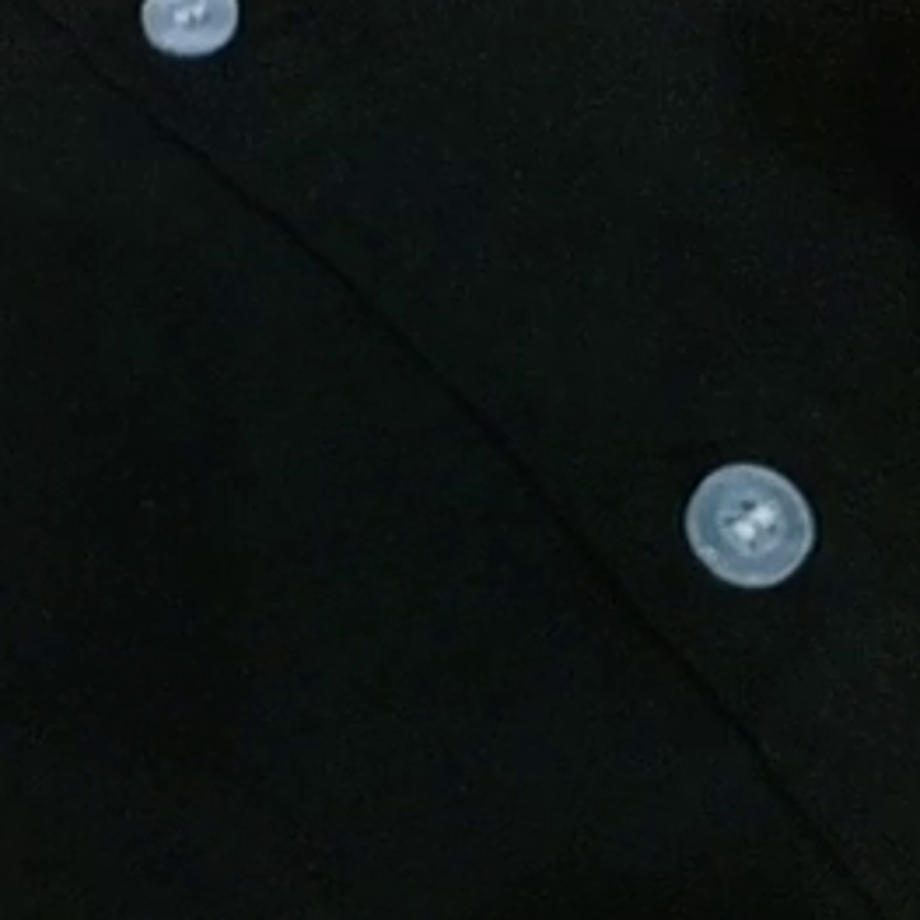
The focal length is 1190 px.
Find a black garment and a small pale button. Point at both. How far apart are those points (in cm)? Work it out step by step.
Black garment: pixel (26, 627), depth ≈ 12.1 cm
Small pale button: pixel (750, 522), depth ≈ 12.4 cm
Offset in the image plane ≈ 7.8 cm
Depth offset = 12.4 - 12.1 = 0.3 cm
Total distance = √(offset in the image plane² + depth offset²) = √(7.8² + 0.3²) = 7.8 cm
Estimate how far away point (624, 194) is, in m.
0.137
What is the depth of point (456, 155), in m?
0.137
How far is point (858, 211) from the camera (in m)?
0.138
